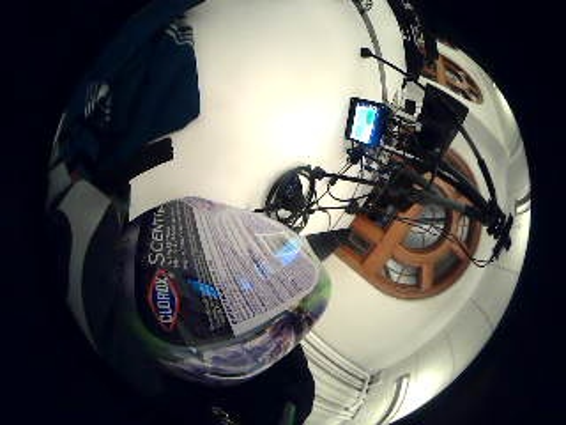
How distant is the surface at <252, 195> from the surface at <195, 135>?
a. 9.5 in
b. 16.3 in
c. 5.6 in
c. 5.6 in
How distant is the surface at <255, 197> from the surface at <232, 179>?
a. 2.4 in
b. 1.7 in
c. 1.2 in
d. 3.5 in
a. 2.4 in
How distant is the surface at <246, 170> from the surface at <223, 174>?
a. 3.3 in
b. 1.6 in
b. 1.6 in
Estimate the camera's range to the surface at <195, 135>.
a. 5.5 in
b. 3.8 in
a. 5.5 in
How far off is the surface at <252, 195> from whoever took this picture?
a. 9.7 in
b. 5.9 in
a. 9.7 in
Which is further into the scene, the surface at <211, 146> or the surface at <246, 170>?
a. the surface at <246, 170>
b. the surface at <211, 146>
a. the surface at <246, 170>
